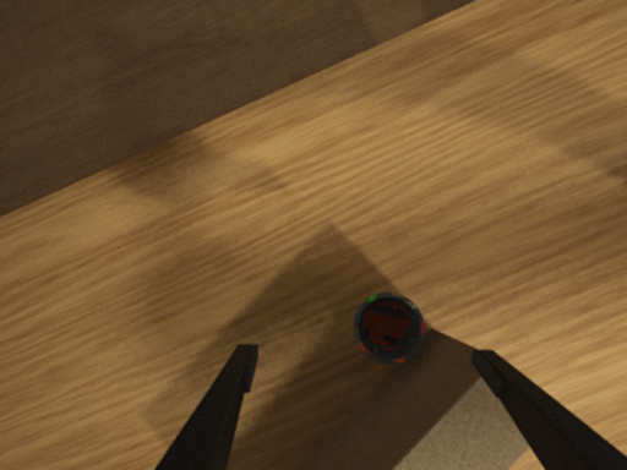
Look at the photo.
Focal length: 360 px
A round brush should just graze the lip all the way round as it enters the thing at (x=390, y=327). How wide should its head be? Roughly 50 millimetres.
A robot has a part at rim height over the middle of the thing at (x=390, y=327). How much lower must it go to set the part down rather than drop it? Roughly 59 millimetres.
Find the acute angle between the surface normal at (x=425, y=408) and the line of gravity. Roughly 90°.
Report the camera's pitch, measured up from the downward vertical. Roughly 12°.
